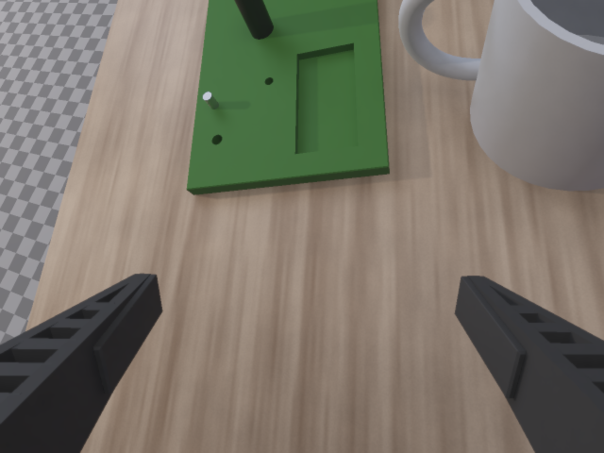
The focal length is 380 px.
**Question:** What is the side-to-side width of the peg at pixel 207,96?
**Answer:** approximately 0.6 centimeters

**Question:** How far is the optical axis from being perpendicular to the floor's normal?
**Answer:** approximately 66°

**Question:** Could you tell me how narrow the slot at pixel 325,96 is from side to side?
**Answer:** approximately 3.4 centimeters

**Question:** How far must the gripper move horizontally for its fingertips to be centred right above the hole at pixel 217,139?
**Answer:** approximately 12.5 centimeters

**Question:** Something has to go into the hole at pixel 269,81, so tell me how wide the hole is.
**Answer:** approximately 0.5 centimeters

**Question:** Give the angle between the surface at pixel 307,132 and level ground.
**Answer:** approximately 0°

